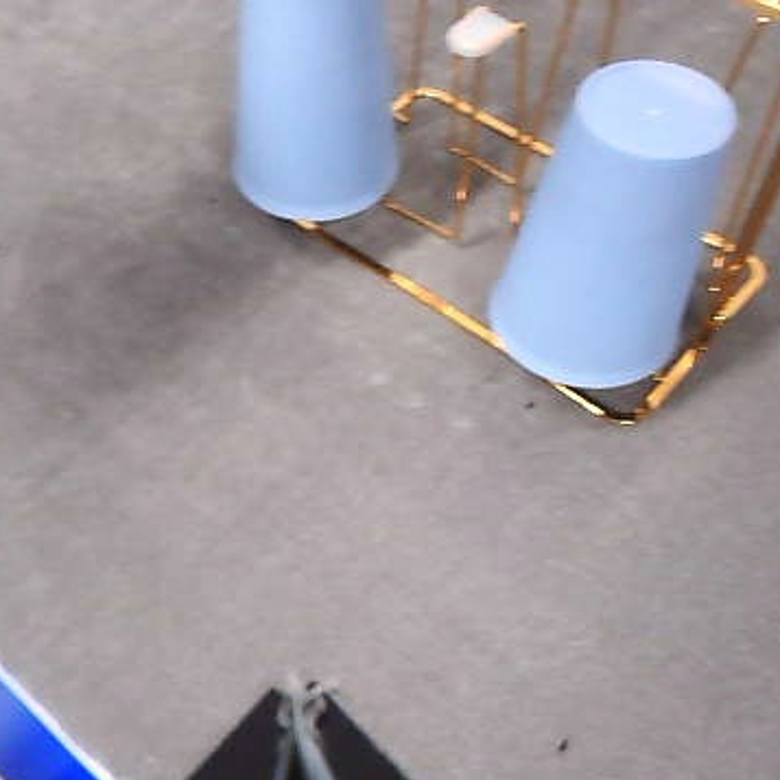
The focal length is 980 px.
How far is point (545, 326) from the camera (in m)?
0.402
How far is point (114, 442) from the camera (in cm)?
46.6
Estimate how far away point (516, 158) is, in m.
0.544
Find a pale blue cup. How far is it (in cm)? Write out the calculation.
Pixel: (586, 306)
Opposite edges: (566, 384), (657, 62)
Apparent size = √((657 − 566)² + (384 − 62)²) = 335 px
Physical size ≈ 12.4 cm
Distance from the camera = focal length × physical size ÷ apparent size = 980 × 12.4 ÷ 335 = 36.3 cm
